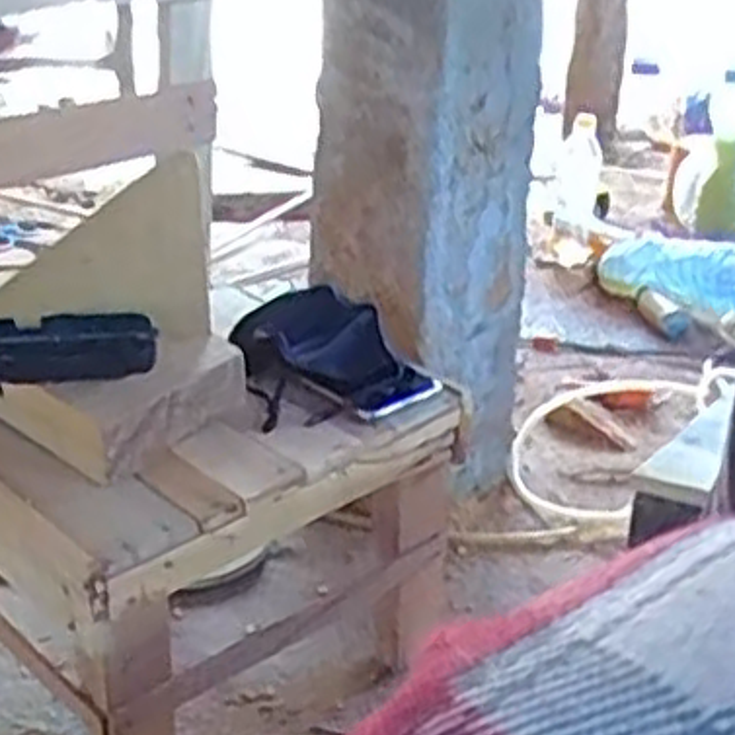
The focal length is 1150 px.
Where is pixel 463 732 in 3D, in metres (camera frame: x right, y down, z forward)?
(0.011, 0.043, 0.136)

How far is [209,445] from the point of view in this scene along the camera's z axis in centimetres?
74.3

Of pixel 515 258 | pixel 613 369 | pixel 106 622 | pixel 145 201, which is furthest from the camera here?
pixel 613 369

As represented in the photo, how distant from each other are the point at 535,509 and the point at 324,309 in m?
0.382

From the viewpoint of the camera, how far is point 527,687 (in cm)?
13.7

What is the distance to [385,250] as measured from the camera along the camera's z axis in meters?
1.037

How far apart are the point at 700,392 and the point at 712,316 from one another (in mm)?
255

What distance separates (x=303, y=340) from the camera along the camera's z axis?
82.4cm

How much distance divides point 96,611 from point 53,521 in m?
0.064

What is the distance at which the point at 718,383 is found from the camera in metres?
1.338

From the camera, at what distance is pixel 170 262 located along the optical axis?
775mm

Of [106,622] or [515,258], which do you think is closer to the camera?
[106,622]

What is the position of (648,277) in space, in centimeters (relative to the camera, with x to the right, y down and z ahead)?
(40.2, -12.8, 167.9)

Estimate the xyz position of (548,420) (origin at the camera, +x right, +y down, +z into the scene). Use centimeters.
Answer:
(20.2, 5.9, 129.3)

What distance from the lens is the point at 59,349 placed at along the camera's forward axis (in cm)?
71.9

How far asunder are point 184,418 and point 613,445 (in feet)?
2.276

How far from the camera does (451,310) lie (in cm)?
104.6

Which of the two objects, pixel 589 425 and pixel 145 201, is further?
pixel 589 425

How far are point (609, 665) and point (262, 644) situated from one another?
655mm

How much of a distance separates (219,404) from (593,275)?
1168 millimetres

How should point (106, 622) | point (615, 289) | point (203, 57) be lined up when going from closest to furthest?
point (106, 622)
point (203, 57)
point (615, 289)

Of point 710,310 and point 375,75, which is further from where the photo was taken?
point 710,310

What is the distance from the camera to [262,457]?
0.737m
